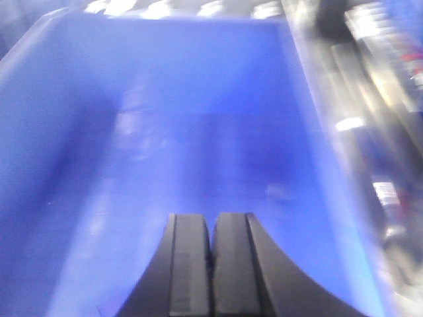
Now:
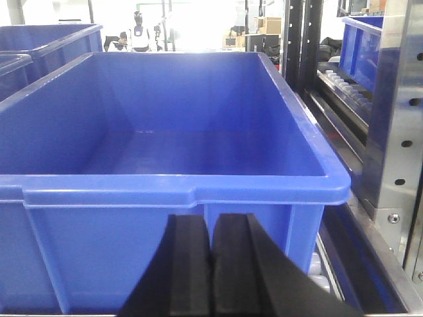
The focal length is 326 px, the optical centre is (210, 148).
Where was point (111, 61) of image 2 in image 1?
[83, 25]
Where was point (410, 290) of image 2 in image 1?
out of view
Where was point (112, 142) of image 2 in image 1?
[92, 130]
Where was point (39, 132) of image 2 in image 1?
out of view
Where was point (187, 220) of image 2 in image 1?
on the gripper
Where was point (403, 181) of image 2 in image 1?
out of view
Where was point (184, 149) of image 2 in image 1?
[179, 144]
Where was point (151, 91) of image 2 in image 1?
[137, 64]
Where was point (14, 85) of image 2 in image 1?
out of view
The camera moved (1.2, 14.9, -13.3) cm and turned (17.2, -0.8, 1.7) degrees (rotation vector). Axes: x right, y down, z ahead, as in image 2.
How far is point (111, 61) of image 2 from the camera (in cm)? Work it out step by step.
In image 1: (83, 25)
Lens distortion: small
Corrected for the turn = (83, 25) rotated by (-17.2, 0.8, -1.7) degrees = (94, 132)
Parallax in y = 132 − 61 = 71 px
Pixels from centre = 132 − 148 = -16 px
Depth = (focal length × move down − pixels from centre × move ahead) / parallax = (326 × 14.9 − (-16) × (-13.3)) / 71 = (4857.4 − 212.8) / 71 = 4644.6 / 71 = 65.4 cm
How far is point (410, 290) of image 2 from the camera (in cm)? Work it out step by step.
In image 1: out of view, so can't triangulate
Estimated depth ≈ 33.2 cm
